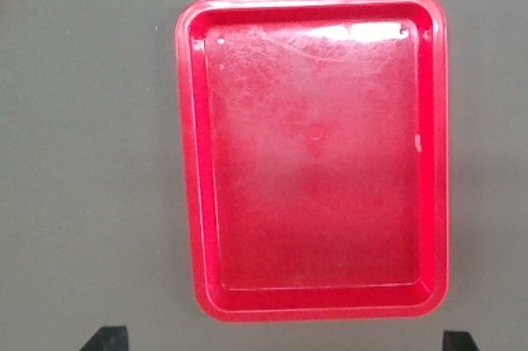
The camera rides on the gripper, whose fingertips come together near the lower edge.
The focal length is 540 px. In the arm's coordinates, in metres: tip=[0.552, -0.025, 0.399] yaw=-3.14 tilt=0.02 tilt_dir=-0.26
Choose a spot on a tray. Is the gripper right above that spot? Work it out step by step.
Tray: at (315, 94)
Where the gripper would land: (320, 162)
Error right in the picture ≈ -0.005 m
Error up in the picture ≈ 0.072 m
Picture right, in the arm's axes = (cos(yaw), sin(yaw)) = (cos(-3.14), sin(-3.14)) = (-1.000, -0.002)
Picture up, in the arm's axes = (-sin(yaw), cos(yaw)) = (0.002, -1.000)
Move = error right × picture right + error up × picture up = -0.005 × (-1.000, -0.002) + 0.072 × (0.002, -1.000) = (0.005, -0.072) m
Goal = tip + move = (0.552, -0.025) + (0.005, -0.072) = (0.557, -0.097) m
Length of the move = √(0.005² + (-0.072)²) = 0.072 m
Lined up (within 0.02 m)? 0.072 ≥ 0.02, so no
